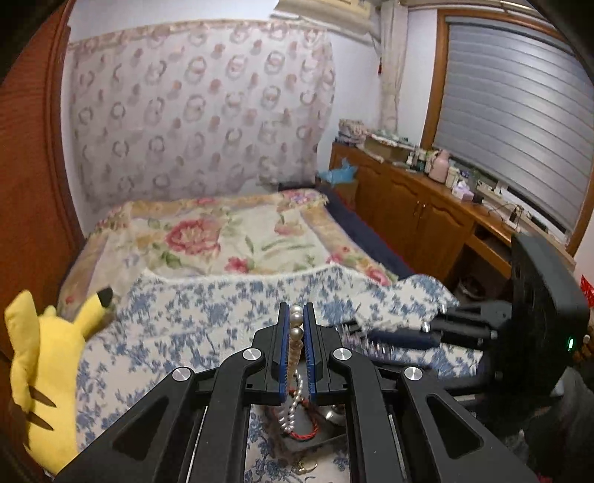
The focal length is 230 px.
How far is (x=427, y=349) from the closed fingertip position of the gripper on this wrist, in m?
0.114

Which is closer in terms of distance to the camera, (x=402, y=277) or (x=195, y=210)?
(x=402, y=277)

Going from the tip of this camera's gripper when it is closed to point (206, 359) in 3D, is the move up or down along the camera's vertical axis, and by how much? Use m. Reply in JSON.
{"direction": "down", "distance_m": 0.104}

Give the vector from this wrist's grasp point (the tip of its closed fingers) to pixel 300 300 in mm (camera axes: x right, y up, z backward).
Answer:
(11, -110, -556)

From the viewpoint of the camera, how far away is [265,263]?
85.6 cm

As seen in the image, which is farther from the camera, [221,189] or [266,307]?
[221,189]

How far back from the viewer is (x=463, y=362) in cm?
27.4

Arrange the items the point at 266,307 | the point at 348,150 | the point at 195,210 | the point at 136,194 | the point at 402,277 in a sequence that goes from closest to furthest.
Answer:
1. the point at 266,307
2. the point at 402,277
3. the point at 195,210
4. the point at 136,194
5. the point at 348,150

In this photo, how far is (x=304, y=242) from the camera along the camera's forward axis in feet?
3.271

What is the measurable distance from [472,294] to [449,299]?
1251 millimetres

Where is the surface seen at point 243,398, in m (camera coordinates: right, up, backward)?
(-0.017, -0.046, -0.061)

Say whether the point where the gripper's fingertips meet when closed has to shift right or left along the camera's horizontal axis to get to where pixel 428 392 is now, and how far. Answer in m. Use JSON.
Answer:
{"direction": "right", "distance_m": 0.043}

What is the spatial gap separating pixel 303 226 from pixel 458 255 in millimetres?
952

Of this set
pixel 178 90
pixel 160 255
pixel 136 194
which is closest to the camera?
pixel 160 255

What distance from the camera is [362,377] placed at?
66 millimetres

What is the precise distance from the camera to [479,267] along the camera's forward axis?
3.950ft

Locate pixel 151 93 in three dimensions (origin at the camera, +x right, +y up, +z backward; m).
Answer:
(-1.102, 1.212, -1.150)

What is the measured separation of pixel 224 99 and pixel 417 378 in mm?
1976

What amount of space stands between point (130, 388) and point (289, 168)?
6.819ft

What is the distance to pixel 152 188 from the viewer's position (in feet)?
5.252

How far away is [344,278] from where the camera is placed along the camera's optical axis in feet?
2.366

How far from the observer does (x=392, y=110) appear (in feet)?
5.422

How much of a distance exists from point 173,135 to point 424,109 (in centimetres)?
210.1

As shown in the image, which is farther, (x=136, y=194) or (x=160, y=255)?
(x=136, y=194)

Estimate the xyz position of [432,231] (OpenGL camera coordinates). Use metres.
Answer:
(0.875, 0.140, -1.282)

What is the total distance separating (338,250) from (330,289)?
331mm

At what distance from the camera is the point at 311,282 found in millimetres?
731
